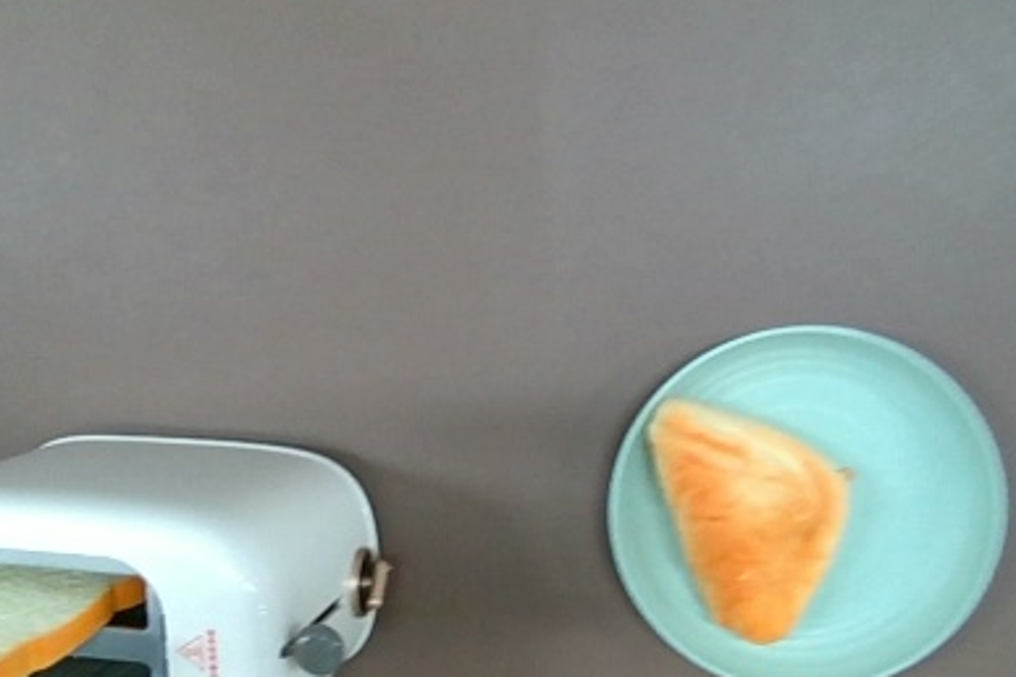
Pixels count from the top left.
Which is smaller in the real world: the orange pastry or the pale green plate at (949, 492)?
The orange pastry
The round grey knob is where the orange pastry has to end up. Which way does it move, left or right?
Left
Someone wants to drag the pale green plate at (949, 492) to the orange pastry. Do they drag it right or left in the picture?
Left
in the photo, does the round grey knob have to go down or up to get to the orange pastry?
Up
